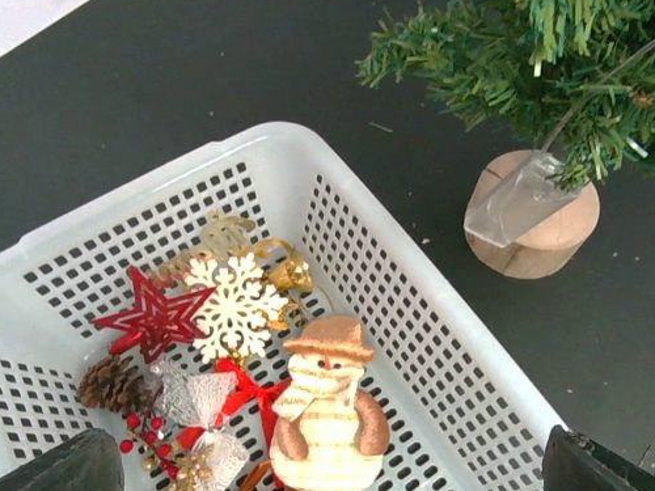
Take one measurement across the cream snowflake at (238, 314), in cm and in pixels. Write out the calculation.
True span ≈ 7.3 cm
Endpoints: (231, 257), (243, 355)
Span in pixels = √((243 − 231)² + (355 − 257)²) = 99 px
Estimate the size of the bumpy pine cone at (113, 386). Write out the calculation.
True span ≈ 4.3 cm
Endpoints: (80, 386), (146, 386)
Span in pixels = 146 − 80 = 66 px
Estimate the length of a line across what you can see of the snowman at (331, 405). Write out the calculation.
True span ≈ 7.3 cm
Endpoints: (273, 405), (379, 405)
Span in pixels = 379 − 273 = 106 px
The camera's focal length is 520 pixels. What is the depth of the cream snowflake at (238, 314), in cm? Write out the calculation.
Depth = focal length × true span ÷ span in pixels = 520 × 7.3 ÷ 99 = 38.3 cm
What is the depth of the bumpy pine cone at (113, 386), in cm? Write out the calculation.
Depth = focal length × true span ÷ span in pixels = 520 × 4.3 ÷ 66 = 33.9 cm
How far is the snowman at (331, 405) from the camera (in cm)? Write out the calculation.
Depth = focal length × true span ÷ span in pixels = 520 × 7.3 ÷ 106 = 35.8 cm
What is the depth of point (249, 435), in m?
0.37
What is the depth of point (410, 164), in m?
0.47
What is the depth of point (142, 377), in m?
0.38
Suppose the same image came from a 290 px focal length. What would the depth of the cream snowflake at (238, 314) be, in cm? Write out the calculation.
Depth = focal length × true span ÷ span in pixels = 290 × 7.3 ÷ 99 = 21.4 cm
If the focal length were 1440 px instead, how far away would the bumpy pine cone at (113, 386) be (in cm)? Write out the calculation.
Depth = focal length × true span ÷ span in pixels = 1440 × 4.3 ÷ 66 = 93.8 cm
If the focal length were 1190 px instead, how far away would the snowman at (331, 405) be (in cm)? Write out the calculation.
Depth = focal length × true span ÷ span in pixels = 1190 × 7.3 ÷ 106 = 82.0 cm
